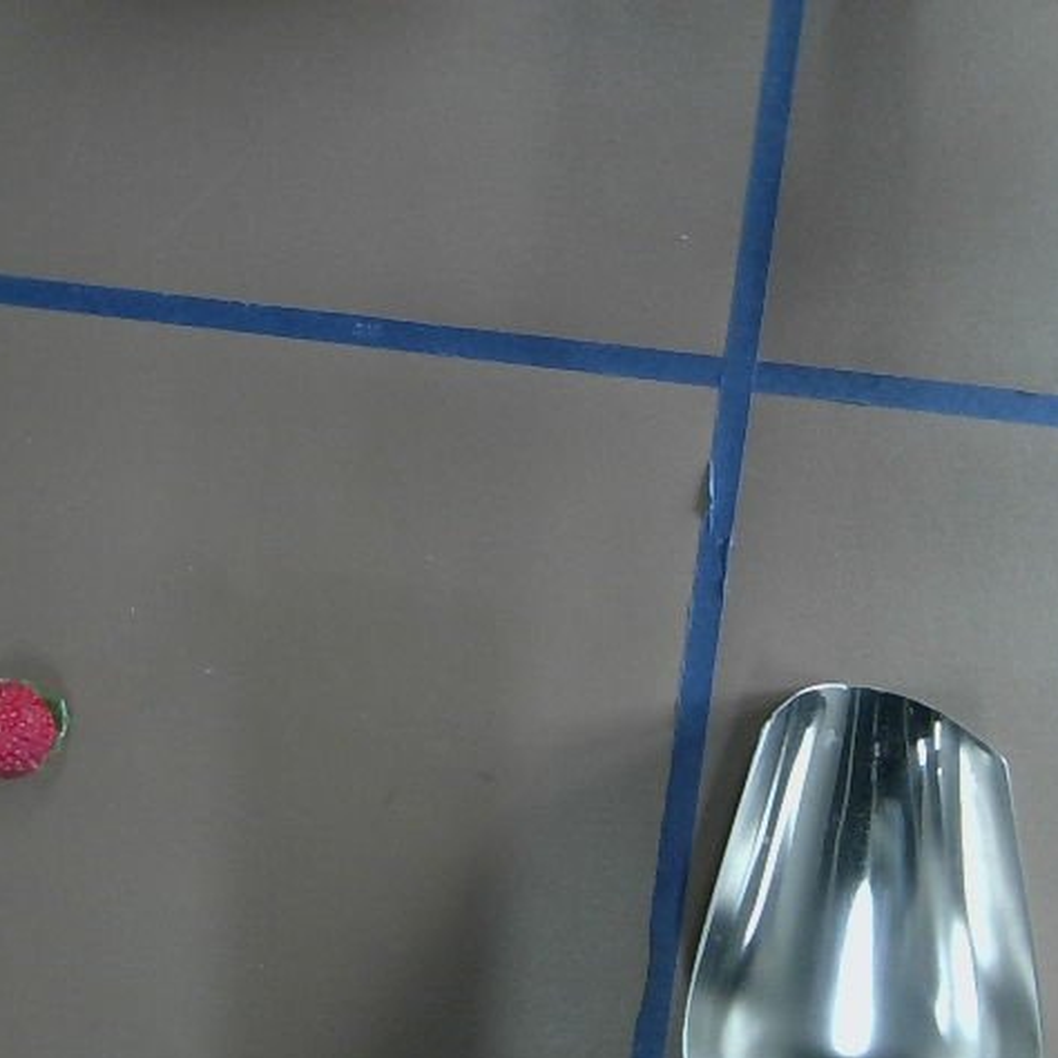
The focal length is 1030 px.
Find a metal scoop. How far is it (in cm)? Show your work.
Location: (867, 943)
Opposite edges: (719, 878), (1021, 878)
Span in pixels = 1021 − 719 = 302 px
Actual span ≈ 8.7 cm
Depth = focal length × actual span / span in pixels = 1030 × 8.7 / 302 = 29.7 cm
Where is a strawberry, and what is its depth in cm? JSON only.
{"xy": [3, 731], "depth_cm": 32.1}
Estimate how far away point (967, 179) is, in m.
0.322
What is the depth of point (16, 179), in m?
0.349
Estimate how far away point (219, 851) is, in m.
0.339
